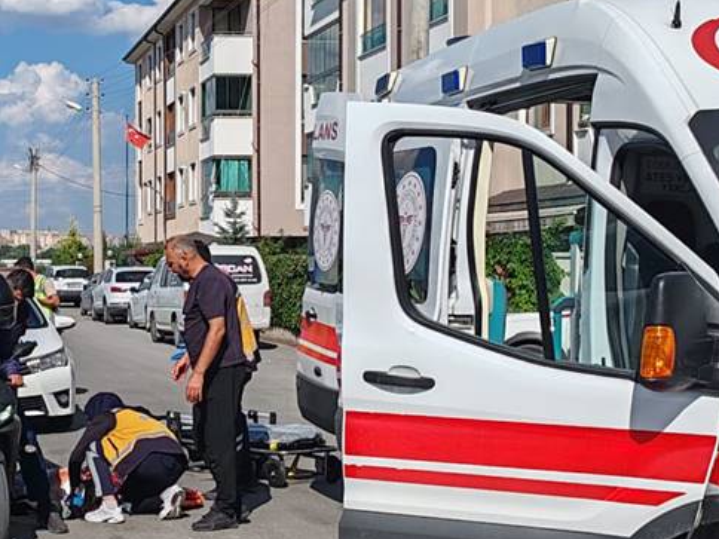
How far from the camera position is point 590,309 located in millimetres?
5928

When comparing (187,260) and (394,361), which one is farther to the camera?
(187,260)

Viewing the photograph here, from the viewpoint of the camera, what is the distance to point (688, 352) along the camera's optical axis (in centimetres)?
483

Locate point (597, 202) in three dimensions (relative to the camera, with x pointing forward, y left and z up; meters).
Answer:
(5.25, -0.86, 0.24)

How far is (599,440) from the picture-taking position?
5.13 metres

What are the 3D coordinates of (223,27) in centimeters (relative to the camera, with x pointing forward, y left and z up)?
(5643, 534, 950)

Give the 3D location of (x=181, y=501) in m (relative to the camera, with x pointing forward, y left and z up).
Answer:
(9.73, 1.21, -1.58)

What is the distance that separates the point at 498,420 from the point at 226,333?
3.96m

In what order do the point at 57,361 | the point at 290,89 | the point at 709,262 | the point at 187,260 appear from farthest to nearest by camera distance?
the point at 290,89 > the point at 57,361 > the point at 187,260 > the point at 709,262

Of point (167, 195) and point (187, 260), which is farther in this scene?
point (167, 195)

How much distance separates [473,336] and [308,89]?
129 ft

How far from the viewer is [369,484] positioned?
17.7ft

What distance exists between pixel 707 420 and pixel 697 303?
431 millimetres

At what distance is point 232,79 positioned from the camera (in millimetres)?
54604

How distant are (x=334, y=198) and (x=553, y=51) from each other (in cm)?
352

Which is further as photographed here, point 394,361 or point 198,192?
point 198,192

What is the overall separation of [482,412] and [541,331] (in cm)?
69

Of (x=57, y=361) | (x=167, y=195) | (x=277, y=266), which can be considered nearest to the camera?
(x=57, y=361)

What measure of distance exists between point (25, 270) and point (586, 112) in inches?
288

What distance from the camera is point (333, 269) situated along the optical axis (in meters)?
9.82

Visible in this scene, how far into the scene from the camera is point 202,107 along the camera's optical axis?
56998 mm

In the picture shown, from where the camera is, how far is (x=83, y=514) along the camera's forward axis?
380 inches

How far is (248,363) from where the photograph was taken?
9320mm
